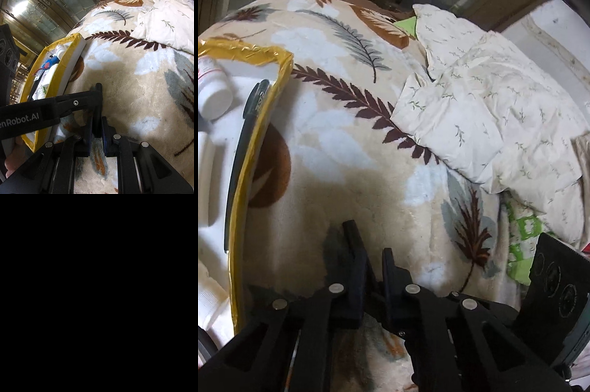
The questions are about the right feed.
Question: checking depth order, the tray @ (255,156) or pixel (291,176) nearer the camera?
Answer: tray @ (255,156)

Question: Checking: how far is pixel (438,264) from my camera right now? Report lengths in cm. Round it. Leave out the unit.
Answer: 17

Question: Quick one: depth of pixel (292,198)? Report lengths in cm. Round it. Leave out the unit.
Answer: 11

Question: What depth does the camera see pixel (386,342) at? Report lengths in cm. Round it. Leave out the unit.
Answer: 12

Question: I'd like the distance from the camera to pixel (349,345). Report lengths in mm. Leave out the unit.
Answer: 102

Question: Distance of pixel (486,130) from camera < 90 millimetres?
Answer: no

